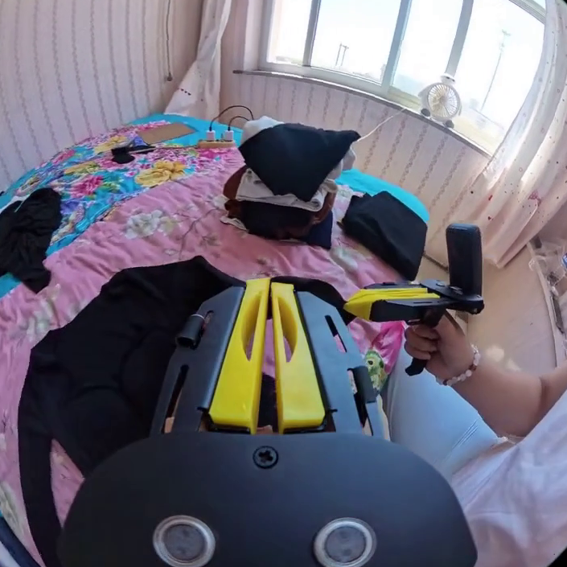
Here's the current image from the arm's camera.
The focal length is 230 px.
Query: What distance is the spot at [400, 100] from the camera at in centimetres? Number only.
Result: 109.5
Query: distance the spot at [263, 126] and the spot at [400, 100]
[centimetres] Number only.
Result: 128.3
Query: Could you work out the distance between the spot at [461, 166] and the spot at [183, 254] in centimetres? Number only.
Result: 166.4
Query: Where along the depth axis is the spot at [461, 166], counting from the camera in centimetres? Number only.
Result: 109.1
